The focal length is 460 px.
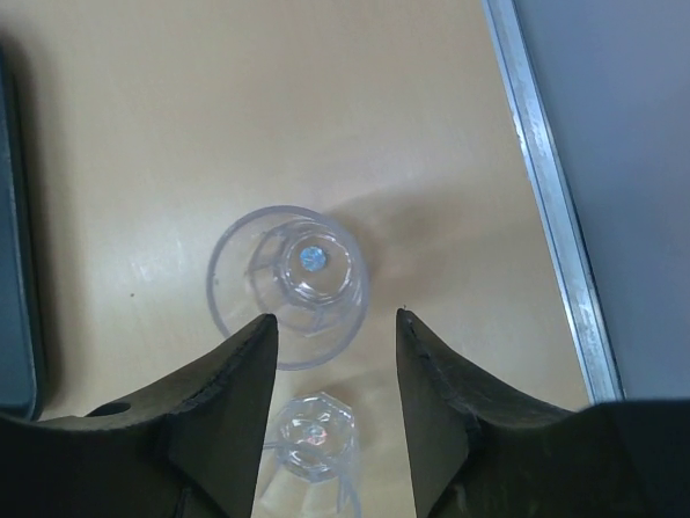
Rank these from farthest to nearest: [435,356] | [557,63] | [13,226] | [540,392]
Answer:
[13,226], [540,392], [557,63], [435,356]

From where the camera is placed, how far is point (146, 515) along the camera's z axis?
62 mm

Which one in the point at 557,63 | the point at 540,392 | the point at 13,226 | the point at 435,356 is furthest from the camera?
the point at 13,226

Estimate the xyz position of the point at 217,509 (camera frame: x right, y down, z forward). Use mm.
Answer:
(-24, 46, 84)

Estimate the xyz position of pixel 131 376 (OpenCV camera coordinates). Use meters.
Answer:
(-0.125, 0.069, 0.268)

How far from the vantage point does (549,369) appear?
233 millimetres

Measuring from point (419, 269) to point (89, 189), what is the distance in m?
0.19

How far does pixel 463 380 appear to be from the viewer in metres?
0.09

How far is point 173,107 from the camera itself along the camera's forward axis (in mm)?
246

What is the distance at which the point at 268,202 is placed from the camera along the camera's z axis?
0.24 m

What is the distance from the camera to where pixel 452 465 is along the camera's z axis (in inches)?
2.63

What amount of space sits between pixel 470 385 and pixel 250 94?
0.20 m

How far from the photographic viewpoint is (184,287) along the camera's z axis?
0.26 m

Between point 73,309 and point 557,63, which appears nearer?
point 557,63

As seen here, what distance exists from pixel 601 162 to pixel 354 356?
0.15 meters

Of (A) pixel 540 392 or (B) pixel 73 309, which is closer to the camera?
(A) pixel 540 392

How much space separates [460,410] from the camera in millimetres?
69

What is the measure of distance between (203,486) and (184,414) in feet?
0.05

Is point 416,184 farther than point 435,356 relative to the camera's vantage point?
Yes

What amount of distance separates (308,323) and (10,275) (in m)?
0.18

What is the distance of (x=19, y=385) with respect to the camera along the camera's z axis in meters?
0.28

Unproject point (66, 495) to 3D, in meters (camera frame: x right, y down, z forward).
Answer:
(-0.029, 0.024, 0.047)

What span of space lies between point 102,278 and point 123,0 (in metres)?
0.15
